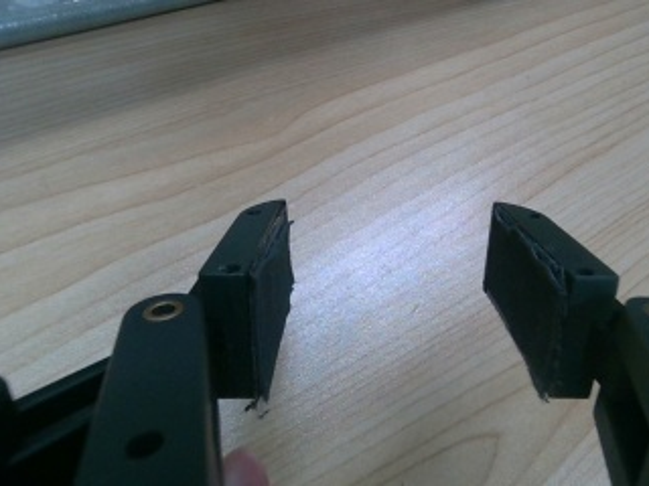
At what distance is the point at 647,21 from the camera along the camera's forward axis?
0.231 metres

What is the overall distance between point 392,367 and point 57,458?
8.3 cm

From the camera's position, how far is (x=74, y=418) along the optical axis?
0.071 metres

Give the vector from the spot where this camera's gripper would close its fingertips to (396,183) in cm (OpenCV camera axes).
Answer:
(1.2, -1.7, 5.1)

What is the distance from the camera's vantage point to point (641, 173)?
0.572ft

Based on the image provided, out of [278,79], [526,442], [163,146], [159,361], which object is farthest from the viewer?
[278,79]

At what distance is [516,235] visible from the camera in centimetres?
8.9

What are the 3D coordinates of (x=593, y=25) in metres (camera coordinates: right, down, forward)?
(0.143, -0.116, 0.222)

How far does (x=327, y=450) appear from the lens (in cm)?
11.4

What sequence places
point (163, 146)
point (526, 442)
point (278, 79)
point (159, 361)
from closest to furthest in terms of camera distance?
point (159, 361) → point (526, 442) → point (163, 146) → point (278, 79)

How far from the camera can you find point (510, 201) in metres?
0.160

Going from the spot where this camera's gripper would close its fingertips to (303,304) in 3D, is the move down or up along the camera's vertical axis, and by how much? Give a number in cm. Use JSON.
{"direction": "down", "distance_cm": 2.3}

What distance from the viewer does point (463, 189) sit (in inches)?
6.30

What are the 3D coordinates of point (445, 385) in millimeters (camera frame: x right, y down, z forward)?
(35, 41, 125)

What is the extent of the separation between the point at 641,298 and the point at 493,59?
161mm

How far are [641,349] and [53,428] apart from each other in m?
0.088

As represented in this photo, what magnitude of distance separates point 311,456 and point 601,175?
15.5 cm

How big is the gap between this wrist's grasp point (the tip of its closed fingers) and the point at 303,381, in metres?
0.049

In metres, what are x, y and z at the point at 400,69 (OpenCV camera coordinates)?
(0.033, -0.075, 0.187)

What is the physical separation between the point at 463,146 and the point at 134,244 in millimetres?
122

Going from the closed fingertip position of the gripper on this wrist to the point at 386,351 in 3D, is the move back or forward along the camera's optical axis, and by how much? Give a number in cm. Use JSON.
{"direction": "forward", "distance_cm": 2.1}

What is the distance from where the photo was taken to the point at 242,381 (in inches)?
3.27

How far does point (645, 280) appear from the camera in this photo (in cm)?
14.9

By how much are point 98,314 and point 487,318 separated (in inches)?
4.49

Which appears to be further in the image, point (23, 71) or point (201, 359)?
point (23, 71)

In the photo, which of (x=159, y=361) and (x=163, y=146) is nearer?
(x=159, y=361)

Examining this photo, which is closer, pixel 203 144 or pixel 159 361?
pixel 159 361
